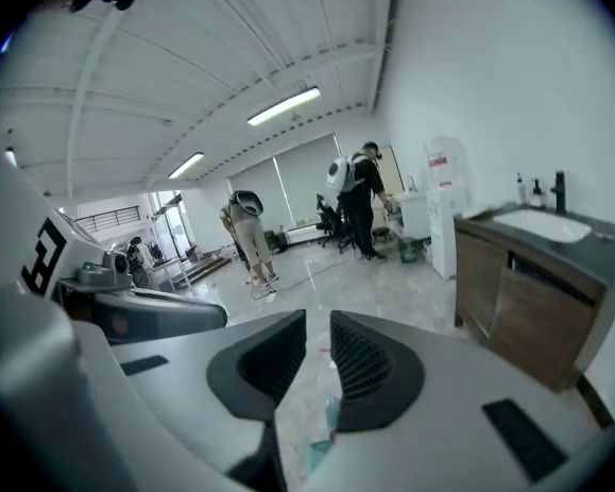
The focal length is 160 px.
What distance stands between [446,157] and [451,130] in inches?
10.84

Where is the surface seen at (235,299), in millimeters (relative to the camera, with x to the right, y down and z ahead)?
(-1111, 821, 2327)

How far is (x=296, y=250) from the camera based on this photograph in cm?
406.1

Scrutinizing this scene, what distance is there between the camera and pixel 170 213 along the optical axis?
14.164ft

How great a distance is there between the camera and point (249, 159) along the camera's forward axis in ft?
13.093

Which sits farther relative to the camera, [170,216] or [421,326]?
[170,216]

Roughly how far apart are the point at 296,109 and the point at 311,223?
9.090 ft

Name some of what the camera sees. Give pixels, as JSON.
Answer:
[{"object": "dustpan", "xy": [318, 453]}]

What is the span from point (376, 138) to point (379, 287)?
3335mm

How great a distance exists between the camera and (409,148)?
6.310 feet

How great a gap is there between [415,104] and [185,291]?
17.560ft

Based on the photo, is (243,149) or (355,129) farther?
(243,149)

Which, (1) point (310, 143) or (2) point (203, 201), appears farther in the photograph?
(2) point (203, 201)

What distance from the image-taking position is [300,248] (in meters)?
4.155

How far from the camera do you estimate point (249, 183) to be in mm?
4408

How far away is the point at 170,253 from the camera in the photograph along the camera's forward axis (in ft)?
14.430

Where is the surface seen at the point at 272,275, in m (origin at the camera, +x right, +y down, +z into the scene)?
(-0.574, 0.487, 2.591)

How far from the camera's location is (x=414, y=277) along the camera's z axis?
4.983ft
